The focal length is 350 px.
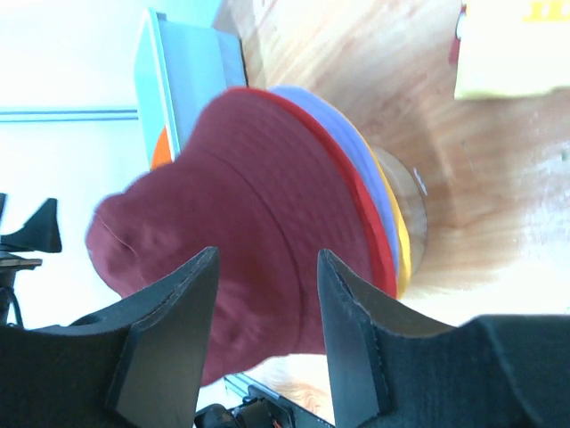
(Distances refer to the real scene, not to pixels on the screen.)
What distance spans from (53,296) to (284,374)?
1.940ft

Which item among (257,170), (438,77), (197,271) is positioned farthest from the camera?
(438,77)

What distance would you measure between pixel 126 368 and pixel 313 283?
0.171 m

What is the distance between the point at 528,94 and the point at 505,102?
21mm

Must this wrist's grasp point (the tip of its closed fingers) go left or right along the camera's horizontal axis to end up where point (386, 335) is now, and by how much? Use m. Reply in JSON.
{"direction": "right", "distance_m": 0.023}

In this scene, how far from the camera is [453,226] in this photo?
0.936 feet

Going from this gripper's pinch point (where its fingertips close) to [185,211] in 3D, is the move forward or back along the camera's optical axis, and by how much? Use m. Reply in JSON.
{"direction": "forward", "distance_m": 0.059}

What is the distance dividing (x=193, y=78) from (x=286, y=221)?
37.0 centimetres

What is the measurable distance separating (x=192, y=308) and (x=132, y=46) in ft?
2.503

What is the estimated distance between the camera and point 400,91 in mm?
311

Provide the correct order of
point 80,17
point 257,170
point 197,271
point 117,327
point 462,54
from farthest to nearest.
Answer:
point 80,17 > point 462,54 > point 257,170 > point 197,271 > point 117,327

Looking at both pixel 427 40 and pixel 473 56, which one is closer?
pixel 473 56

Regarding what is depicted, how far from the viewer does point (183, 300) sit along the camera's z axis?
9.5cm

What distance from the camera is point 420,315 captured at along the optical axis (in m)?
0.079

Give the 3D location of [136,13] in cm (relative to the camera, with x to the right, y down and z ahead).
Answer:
(-26.6, -36.0, 62.5)

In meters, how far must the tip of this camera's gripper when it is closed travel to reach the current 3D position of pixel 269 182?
0.084

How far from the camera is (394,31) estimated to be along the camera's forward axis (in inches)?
12.06

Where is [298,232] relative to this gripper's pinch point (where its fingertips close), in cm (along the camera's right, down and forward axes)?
(1.7, -0.7, 7.0)

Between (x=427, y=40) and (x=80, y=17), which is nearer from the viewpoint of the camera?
(x=427, y=40)

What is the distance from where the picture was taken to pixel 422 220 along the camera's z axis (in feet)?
0.998

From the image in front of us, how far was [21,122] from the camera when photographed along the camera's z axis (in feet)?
2.782

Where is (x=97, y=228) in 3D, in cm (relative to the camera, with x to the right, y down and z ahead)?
(-11.4, 1.1, 21.3)

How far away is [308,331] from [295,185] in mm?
99

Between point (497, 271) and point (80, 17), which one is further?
point (80, 17)

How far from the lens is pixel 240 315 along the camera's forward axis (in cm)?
21.0

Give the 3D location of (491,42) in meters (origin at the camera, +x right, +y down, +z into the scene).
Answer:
(0.141, -0.114, 0.231)

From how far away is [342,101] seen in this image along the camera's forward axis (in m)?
0.380
